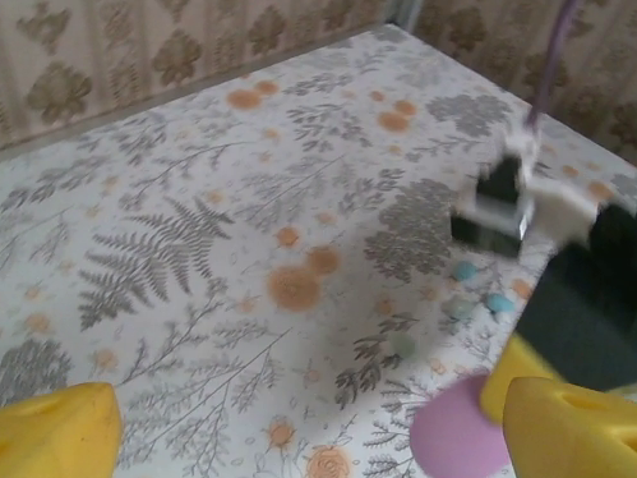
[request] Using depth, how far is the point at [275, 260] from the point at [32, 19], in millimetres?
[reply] 305mm
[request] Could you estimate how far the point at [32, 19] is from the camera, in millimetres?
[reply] 425mm
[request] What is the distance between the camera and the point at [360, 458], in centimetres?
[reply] 33.8cm
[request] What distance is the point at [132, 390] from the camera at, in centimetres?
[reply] 33.7cm
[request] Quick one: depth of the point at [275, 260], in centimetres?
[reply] 43.2cm
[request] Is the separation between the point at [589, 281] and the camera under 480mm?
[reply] Yes
